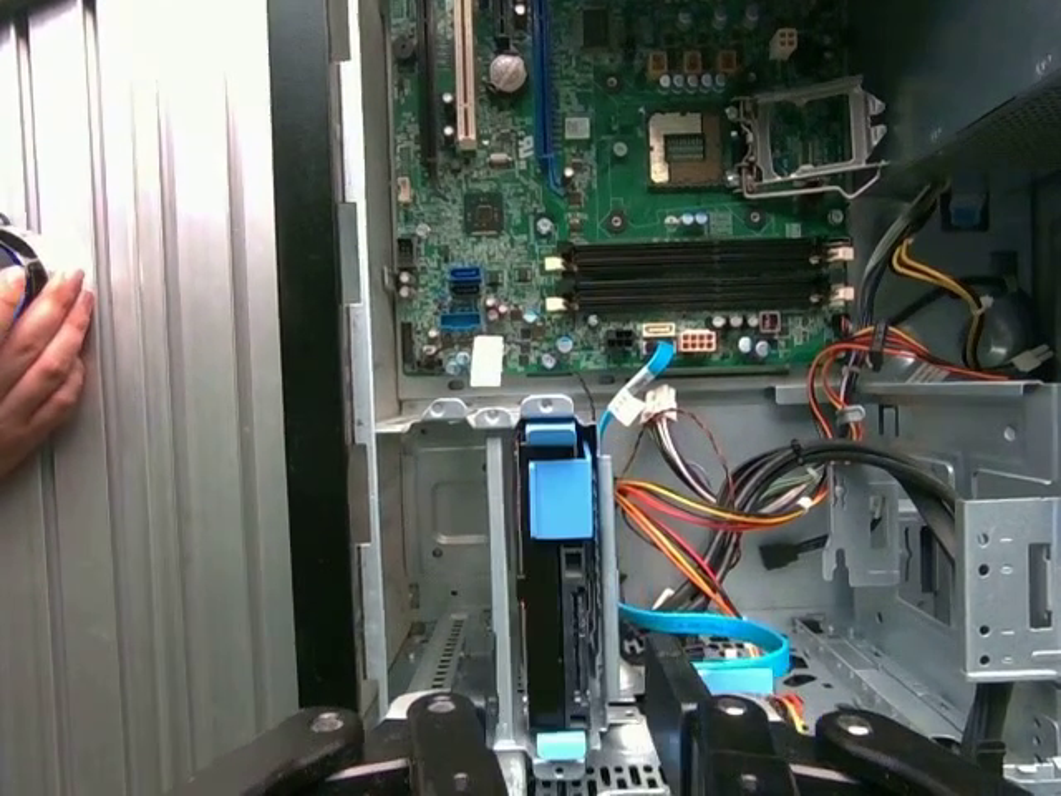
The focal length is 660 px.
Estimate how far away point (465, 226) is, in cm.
35.5
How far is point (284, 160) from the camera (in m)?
0.198
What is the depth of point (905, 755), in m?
0.095
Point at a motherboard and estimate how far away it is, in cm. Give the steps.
Pixel: (627, 174)
Edge pixels: (395, 188), (852, 188)
Size in the image = 852 - 395 = 457 px
Actual size ≈ 24.1 cm
Depth = focal length × actual size / size in the image = 660 × 24.1 / 457 = 34.8 cm
